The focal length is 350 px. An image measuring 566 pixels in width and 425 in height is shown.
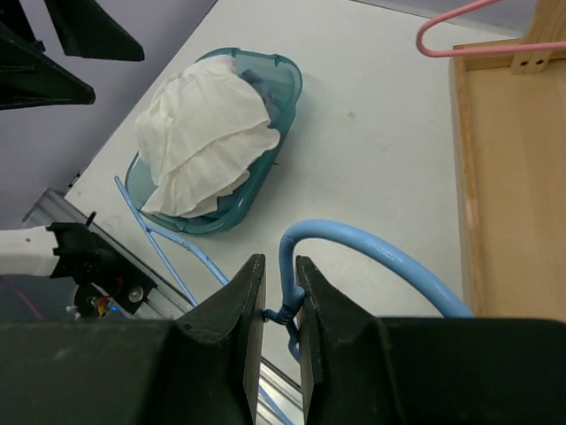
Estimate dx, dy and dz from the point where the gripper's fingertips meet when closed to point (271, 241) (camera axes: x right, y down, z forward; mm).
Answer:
(-15, 33, 454)

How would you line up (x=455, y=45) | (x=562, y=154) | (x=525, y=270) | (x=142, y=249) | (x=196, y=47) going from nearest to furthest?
1. (x=525, y=270)
2. (x=562, y=154)
3. (x=455, y=45)
4. (x=142, y=249)
5. (x=196, y=47)

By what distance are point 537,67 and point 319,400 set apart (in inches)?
27.80

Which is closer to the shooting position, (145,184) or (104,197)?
(145,184)

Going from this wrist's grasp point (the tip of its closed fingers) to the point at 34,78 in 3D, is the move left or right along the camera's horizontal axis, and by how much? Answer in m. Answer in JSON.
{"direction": "left", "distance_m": 0.161}

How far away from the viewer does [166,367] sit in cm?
3.7

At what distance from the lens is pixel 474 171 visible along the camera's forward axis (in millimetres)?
545

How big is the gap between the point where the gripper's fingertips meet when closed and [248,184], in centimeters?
41.5

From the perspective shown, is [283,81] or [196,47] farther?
[196,47]

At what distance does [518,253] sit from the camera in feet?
1.604

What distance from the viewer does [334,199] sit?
1.968 feet

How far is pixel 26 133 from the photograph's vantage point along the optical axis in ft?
2.312

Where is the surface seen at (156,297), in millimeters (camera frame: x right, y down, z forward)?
(-225, 154, 624)

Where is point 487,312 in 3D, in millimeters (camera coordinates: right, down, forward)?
(283, 139, 473)

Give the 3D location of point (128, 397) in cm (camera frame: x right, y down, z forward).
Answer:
(-1.3, 1.6, 3.0)

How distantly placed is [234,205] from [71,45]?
30.5 cm

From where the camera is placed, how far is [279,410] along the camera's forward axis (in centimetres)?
50.7

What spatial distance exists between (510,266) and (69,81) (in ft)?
1.823

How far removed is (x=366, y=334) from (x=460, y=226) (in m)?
0.554

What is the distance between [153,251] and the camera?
662 millimetres

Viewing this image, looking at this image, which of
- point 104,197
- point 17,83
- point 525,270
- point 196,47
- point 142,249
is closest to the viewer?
point 17,83

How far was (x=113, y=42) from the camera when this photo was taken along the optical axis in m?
0.299

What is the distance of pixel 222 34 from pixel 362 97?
0.393 m

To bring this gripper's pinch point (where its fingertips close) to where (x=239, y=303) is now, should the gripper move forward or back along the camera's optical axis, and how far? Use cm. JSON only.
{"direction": "back", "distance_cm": 6.1}

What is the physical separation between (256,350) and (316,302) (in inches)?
1.00

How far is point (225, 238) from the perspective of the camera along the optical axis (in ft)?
2.062

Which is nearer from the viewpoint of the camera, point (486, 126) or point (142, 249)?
point (486, 126)
